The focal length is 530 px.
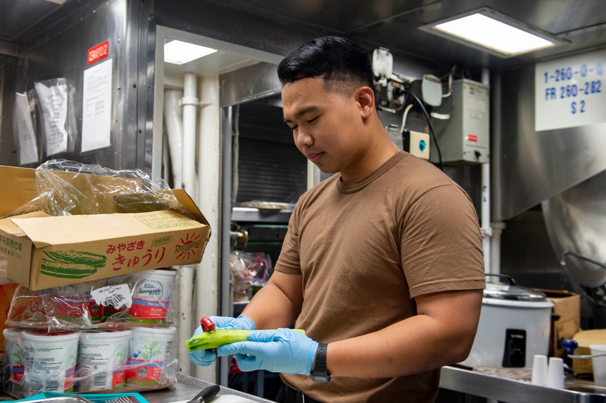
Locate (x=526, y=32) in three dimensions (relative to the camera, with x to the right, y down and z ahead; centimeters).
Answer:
(111, -84, 265)

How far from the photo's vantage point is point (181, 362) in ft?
8.43

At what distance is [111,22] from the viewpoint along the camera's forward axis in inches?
81.4

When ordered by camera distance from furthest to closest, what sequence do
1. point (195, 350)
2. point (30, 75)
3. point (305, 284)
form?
point (30, 75)
point (305, 284)
point (195, 350)

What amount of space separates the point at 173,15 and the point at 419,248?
1436mm

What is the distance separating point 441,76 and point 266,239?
1.60 m

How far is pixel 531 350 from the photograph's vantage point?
2230 mm

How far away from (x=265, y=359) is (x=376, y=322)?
31cm

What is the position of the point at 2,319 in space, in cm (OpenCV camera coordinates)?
(-78, 30, 138)

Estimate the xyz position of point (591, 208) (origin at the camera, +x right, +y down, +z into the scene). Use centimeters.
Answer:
(160, 4, 297)

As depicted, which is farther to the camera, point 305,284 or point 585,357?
point 585,357

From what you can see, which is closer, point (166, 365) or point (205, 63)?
point (166, 365)

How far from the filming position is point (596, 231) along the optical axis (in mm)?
2914

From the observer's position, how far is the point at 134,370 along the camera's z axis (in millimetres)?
1359

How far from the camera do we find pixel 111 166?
203 centimetres

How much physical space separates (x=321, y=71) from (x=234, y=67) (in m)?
1.56

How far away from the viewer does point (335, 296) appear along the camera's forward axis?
1373 mm

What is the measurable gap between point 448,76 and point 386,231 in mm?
2154

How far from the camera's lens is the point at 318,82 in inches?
53.5

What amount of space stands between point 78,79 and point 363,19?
1.30 m

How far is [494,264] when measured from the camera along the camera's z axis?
3293 millimetres

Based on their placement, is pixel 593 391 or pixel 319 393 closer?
pixel 319 393

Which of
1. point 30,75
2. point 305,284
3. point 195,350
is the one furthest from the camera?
point 30,75
